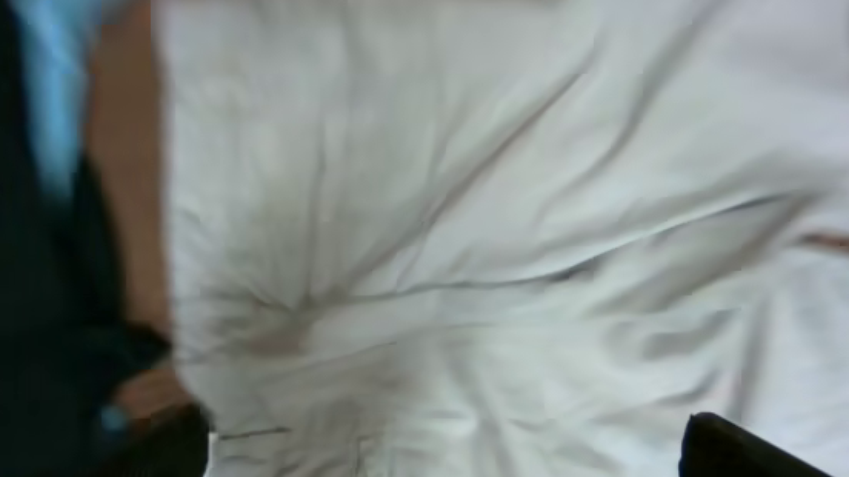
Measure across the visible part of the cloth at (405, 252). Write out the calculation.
True size ≈ 46.4 cm
Edge pixels: (171, 252), (829, 252)
Size in the image = 829 - 171 = 658 px
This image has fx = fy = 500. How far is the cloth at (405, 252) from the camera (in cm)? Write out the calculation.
Distance from the camera = focal length * true size / size in the image = 500 * 46.4 / 658 = 35.3 cm
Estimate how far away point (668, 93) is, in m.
0.347
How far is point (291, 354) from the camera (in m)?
0.332
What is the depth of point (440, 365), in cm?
34.2
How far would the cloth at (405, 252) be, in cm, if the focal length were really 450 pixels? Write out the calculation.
Distance from the camera = focal length * true size / size in the image = 450 * 46.4 / 658 = 31.7 cm
